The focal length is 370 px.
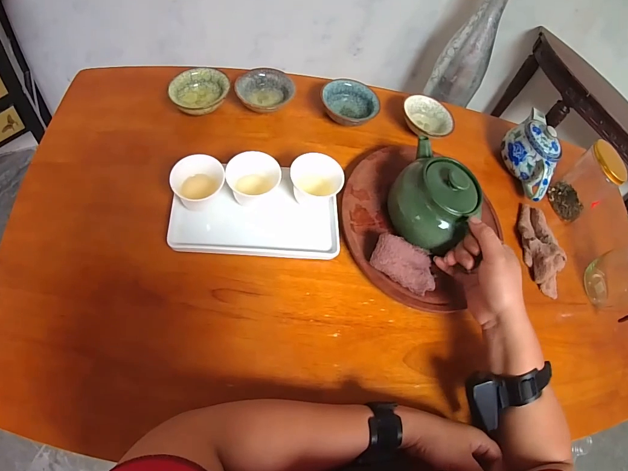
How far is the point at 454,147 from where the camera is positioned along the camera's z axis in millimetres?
566

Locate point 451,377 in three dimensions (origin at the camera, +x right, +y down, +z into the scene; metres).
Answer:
(0.175, 0.175, 0.418)

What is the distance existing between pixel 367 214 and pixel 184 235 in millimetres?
227

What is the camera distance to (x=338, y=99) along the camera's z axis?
1.802ft

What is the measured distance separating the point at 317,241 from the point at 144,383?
0.852 ft

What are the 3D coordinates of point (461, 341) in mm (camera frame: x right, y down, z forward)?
(195, 136, 446)

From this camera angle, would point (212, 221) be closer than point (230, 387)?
No

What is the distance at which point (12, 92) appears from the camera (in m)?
0.651

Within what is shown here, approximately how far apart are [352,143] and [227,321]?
31.3 centimetres

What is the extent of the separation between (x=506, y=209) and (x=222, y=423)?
0.509m

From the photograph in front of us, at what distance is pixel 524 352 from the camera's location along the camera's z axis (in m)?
0.332

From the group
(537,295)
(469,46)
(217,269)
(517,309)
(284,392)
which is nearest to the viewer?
(517,309)

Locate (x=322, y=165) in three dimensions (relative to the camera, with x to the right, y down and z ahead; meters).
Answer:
(0.011, -0.083, 0.434)

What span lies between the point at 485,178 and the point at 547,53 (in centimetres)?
74.6

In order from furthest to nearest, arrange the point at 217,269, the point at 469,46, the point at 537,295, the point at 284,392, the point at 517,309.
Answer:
the point at 469,46
the point at 537,295
the point at 217,269
the point at 284,392
the point at 517,309

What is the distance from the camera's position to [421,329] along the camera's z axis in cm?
43.5

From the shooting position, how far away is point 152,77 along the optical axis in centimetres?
53.2

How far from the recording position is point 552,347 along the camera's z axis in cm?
46.4

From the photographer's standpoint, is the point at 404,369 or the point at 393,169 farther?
the point at 393,169

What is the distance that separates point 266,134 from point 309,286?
229mm

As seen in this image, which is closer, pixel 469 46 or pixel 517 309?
pixel 517 309

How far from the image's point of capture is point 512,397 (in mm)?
334

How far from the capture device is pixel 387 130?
58.0 centimetres
